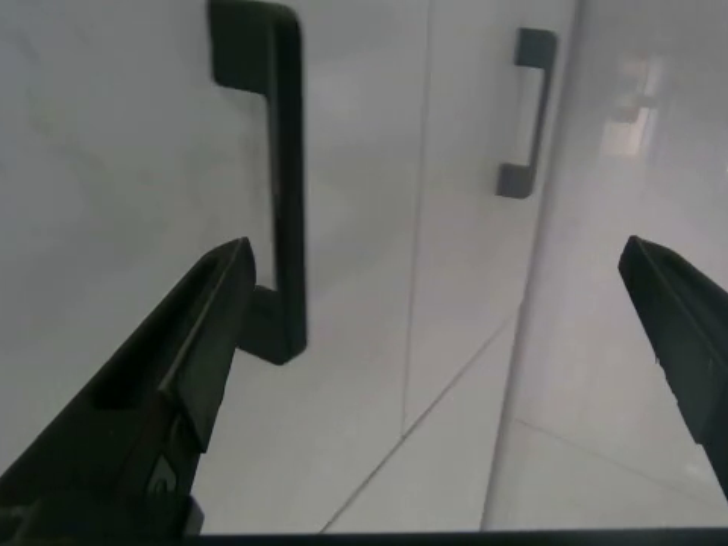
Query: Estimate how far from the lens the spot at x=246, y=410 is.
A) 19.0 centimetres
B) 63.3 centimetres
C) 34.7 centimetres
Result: A) 19.0 centimetres
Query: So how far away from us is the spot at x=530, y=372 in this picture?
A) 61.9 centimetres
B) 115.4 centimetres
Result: A) 61.9 centimetres
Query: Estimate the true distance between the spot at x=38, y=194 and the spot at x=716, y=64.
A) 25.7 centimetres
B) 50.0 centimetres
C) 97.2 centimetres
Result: B) 50.0 centimetres
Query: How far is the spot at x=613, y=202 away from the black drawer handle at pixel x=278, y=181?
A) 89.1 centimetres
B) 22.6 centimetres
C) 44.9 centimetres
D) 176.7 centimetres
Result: C) 44.9 centimetres
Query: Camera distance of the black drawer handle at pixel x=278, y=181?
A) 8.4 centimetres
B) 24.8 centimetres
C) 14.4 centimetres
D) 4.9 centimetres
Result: C) 14.4 centimetres
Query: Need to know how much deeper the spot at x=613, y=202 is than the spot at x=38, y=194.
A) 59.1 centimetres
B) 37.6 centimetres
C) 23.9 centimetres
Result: B) 37.6 centimetres
